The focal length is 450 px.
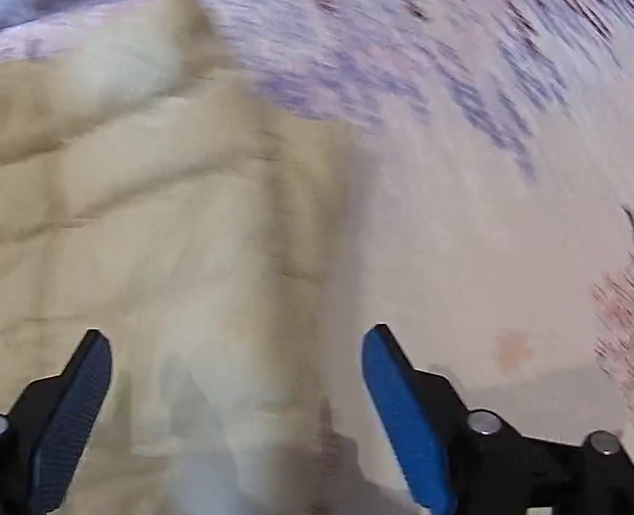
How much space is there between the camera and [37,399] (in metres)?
0.075

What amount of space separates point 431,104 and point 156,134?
164 millimetres

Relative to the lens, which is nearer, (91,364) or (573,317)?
(91,364)

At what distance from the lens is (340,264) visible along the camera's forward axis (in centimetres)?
21.4

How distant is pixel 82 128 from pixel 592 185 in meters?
0.284

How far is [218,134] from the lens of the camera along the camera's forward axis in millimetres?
171

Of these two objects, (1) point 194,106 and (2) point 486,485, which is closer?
(2) point 486,485

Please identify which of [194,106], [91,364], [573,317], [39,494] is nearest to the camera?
[39,494]

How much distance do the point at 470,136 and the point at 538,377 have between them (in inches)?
5.43

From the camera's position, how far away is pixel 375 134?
24.4 centimetres

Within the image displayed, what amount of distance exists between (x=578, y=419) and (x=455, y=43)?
0.244 metres

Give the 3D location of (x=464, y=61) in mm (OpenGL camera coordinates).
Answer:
(104, 127, -270)

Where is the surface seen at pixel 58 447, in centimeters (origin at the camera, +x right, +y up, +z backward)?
(-4.8, -3.9, -7.2)

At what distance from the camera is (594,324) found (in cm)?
20.5

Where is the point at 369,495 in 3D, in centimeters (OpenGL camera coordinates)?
(2.4, -9.4, -16.0)

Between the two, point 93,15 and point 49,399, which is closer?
point 49,399

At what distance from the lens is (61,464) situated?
7.2cm

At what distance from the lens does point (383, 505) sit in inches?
6.22

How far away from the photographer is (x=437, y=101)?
255mm

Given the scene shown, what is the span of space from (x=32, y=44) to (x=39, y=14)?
4.3cm

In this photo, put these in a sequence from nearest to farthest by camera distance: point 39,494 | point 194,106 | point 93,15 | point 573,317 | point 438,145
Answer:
1. point 39,494
2. point 194,106
3. point 573,317
4. point 438,145
5. point 93,15

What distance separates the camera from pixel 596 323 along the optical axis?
205 millimetres

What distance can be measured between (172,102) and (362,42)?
0.156 m
